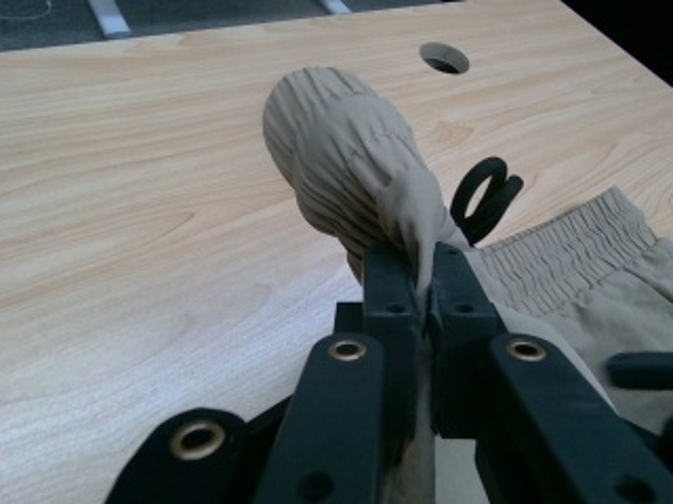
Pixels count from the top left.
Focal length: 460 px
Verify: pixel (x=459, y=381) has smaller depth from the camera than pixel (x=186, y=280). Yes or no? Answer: yes
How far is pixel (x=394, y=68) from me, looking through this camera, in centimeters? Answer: 39.7 centimeters
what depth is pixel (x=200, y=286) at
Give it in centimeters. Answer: 24.6 centimeters
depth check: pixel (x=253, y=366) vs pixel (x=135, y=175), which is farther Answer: pixel (x=135, y=175)
